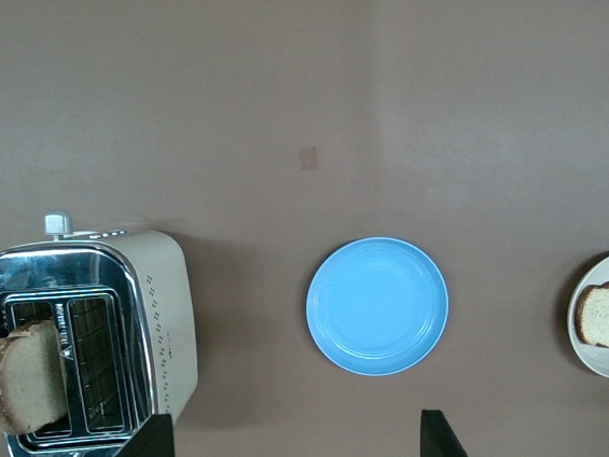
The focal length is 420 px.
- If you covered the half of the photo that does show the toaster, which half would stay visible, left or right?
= right
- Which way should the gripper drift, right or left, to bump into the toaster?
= left
